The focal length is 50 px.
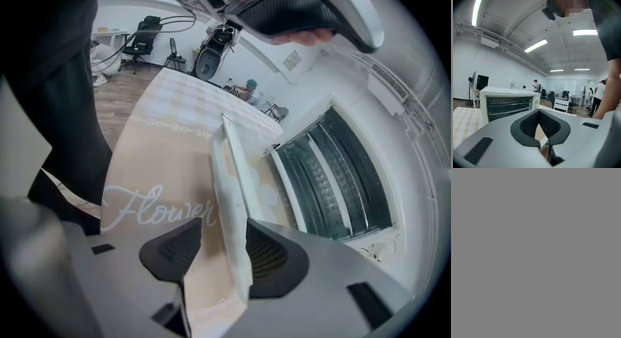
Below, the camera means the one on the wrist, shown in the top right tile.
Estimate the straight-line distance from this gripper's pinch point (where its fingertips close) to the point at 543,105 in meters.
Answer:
3.34

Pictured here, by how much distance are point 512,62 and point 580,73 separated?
5.77 m

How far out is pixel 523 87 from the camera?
333.4cm

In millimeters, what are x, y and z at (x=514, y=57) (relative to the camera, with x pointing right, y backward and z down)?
(-1309, -2594, -1579)

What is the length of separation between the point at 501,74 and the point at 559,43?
3758 mm

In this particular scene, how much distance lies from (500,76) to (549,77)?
471.1 cm

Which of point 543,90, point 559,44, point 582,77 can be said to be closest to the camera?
point 559,44

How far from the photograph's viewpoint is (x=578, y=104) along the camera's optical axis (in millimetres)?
3294

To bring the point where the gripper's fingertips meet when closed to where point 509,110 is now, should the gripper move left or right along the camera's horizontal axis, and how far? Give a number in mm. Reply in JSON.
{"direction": "left", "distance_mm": 187}

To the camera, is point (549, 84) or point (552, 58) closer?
point (552, 58)

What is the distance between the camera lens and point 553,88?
5105 millimetres

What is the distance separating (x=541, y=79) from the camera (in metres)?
5.32

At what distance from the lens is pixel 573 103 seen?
7.591ft

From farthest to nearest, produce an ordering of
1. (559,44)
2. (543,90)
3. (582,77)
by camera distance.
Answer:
(543,90)
(582,77)
(559,44)

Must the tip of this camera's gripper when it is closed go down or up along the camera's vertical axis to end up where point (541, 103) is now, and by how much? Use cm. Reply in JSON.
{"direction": "down", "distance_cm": 138.1}

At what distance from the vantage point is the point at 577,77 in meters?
3.86

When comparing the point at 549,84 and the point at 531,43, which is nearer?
the point at 531,43

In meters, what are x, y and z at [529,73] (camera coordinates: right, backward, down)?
(-0.657, -3.979, -0.845)

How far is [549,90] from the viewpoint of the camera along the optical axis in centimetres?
531.7

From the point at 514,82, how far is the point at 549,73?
4.19 m

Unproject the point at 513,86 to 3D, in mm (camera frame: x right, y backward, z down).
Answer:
(-1467, -2945, 174)

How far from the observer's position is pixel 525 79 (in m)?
3.74

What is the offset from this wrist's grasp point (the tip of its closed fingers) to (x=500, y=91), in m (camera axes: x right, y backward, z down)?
(-0.208, -0.129, -0.015)

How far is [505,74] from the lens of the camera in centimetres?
266.0

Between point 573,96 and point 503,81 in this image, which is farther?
point 573,96

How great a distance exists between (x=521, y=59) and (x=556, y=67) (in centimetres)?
368.7

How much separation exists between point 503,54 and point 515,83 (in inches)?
78.46
